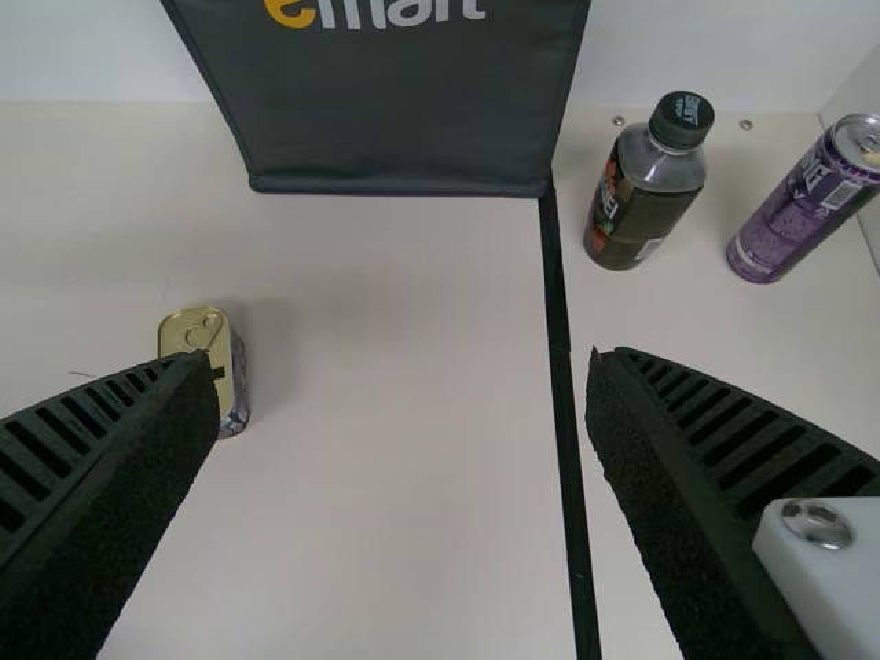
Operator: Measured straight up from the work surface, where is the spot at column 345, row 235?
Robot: ~0 mm
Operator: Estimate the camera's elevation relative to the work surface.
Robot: ~435 mm
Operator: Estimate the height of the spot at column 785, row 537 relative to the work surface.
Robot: ~372 mm
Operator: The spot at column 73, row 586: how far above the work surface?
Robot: ~360 mm
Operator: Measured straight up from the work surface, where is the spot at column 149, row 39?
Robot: ~76 mm
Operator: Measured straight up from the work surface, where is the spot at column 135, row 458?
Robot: ~352 mm
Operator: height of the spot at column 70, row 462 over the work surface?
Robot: ~356 mm
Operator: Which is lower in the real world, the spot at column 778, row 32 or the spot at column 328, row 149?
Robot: The spot at column 328, row 149
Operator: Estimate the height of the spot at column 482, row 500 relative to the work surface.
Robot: ~0 mm
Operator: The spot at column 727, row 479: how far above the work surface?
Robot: ~359 mm
